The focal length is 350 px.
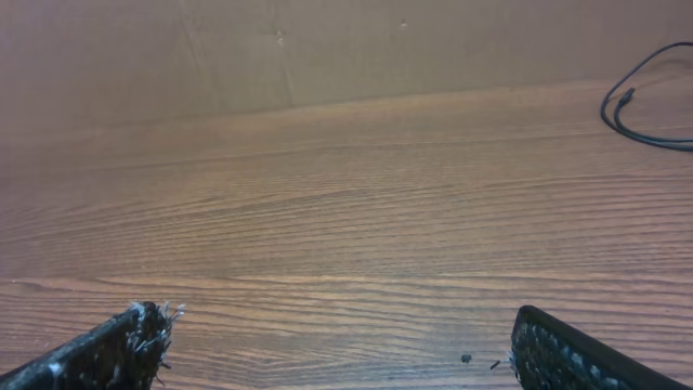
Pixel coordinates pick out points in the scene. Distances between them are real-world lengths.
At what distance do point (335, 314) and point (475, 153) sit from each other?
25.8 centimetres

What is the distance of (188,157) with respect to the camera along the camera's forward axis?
20.14 inches

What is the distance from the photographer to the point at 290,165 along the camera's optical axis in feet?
1.482

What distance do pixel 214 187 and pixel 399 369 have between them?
31.1 cm

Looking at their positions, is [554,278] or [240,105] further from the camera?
[240,105]

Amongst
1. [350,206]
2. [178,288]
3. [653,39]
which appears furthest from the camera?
[653,39]

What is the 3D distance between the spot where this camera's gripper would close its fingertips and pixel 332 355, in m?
0.162

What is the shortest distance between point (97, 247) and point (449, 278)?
1.174ft

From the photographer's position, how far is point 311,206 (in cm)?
37.5

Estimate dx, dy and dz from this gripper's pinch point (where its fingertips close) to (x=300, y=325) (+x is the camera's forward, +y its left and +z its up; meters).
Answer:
(0.165, 0.031, -0.063)

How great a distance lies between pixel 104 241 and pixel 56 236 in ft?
0.231

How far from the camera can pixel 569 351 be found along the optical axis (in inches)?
2.84

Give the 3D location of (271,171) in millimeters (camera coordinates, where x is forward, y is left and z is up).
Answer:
(444, 91, 27)

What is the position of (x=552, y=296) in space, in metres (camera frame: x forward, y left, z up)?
(0.249, -0.150, -0.074)

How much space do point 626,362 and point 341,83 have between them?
562 mm

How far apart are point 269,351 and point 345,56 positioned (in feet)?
1.485

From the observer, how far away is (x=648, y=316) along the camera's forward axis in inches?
8.93

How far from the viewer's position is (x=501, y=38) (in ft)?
1.682

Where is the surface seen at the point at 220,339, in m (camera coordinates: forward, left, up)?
(0.259, 0.091, -0.109)

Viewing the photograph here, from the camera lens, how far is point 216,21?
0.545 meters

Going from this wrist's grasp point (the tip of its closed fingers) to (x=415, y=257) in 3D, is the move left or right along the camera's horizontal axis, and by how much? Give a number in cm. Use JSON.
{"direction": "right", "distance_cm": 6.1}

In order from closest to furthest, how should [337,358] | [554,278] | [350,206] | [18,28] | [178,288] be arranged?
[337,358]
[554,278]
[178,288]
[350,206]
[18,28]

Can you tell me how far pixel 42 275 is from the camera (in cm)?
34.6

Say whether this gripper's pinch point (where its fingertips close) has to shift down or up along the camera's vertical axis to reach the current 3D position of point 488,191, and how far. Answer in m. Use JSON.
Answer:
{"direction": "up", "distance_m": 0.037}

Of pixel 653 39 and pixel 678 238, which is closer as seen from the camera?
pixel 678 238

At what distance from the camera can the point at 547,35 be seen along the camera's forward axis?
502 mm

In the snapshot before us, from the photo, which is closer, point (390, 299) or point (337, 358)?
point (337, 358)
